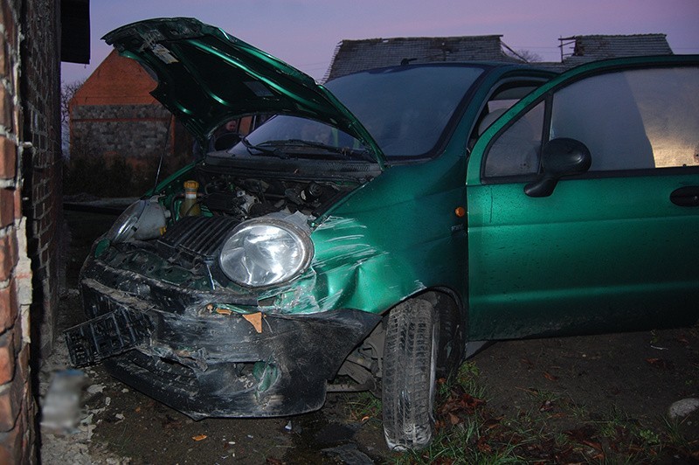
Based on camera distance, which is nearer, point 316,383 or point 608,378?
point 316,383

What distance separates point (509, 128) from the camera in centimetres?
306

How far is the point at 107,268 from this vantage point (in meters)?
2.87

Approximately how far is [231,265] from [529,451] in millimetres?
1605

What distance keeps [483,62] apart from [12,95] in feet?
9.00

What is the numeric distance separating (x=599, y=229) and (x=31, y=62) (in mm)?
3099

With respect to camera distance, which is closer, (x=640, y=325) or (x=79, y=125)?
(x=640, y=325)

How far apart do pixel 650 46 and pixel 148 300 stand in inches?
1368

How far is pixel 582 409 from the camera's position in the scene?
10.1ft

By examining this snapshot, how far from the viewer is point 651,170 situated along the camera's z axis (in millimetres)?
3162

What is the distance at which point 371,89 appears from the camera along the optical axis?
3666mm

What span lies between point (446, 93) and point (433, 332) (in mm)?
1384

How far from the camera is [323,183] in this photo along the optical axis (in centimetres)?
295

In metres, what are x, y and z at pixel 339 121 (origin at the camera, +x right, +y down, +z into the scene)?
(-0.05, -0.54, 2.86)

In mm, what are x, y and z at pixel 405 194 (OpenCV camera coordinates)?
(255, -172, 2680)

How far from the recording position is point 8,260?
1.57 m

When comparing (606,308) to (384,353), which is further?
(606,308)

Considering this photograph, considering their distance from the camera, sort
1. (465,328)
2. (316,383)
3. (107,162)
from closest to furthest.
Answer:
(316,383)
(465,328)
(107,162)

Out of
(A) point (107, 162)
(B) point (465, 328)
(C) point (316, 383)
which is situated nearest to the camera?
(C) point (316, 383)

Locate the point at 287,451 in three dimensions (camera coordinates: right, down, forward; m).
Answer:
(-0.29, 1.01, 2.74)

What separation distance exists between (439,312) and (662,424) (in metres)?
1.28

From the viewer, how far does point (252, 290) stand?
7.87ft

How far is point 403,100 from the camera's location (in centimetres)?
343
